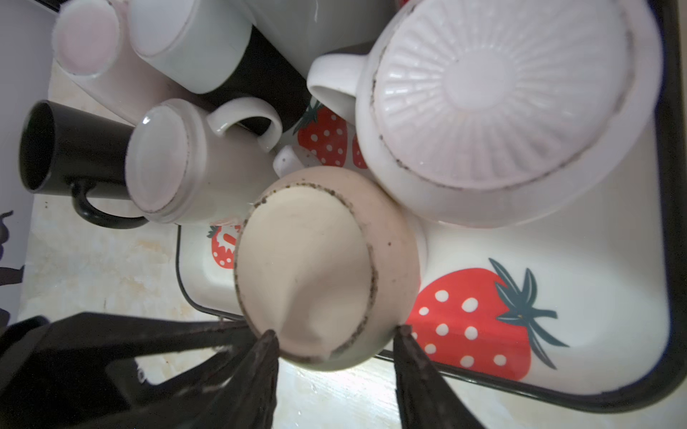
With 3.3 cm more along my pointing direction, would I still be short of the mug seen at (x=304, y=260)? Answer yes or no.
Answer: no
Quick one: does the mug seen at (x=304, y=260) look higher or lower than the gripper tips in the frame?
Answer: higher
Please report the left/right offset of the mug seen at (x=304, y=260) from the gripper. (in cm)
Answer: 1.1 cm to the left
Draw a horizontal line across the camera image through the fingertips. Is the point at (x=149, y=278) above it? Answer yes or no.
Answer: yes
